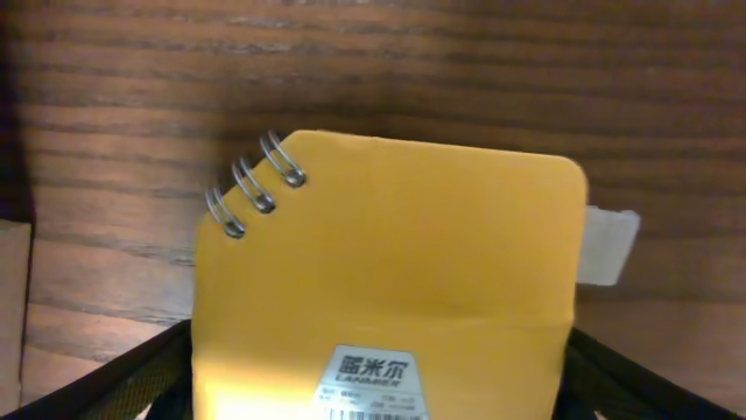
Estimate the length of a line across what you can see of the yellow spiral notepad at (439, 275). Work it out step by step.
True span ≈ 7.9 cm
Endpoints: (196, 275), (576, 275)
Span in the image = 576 - 196 = 380 px
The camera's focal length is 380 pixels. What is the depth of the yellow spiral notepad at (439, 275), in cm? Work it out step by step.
Distance from the camera = focal length · true span / span in the image = 380 · 7.9 / 380 = 7.9 cm
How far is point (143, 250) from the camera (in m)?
0.097
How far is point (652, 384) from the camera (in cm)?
6.5
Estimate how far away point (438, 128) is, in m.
0.090
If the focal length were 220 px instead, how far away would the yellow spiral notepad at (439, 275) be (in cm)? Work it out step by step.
Distance from the camera = focal length · true span / span in the image = 220 · 7.9 / 380 = 4.6 cm
